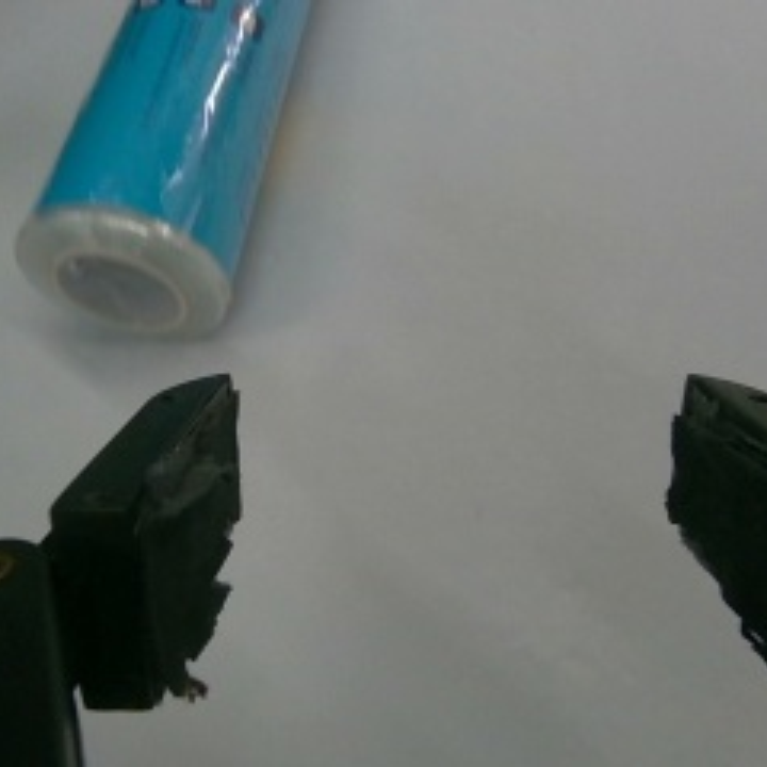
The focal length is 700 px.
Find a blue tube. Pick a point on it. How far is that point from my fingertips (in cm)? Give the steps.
Where the fingertips would meet: at (453, 423), depth ≈ 11.2 cm
Blue tube: at (129, 247), depth ≈ 18.8 cm
Ahead = object depth − fingertip depth = 18.8 − 11.2 = 7.6 cm
Right of the fingertips ≈ -8.2 cm
Down from the fingertips ≈ -4.3 cm
Distance = √(ahead² + right² + down²) = √(7.6² + (-8.2)² + (-4.3)²) = 12.0 cm
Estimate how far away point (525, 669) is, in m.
0.173
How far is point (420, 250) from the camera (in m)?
0.239
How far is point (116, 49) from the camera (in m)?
0.212
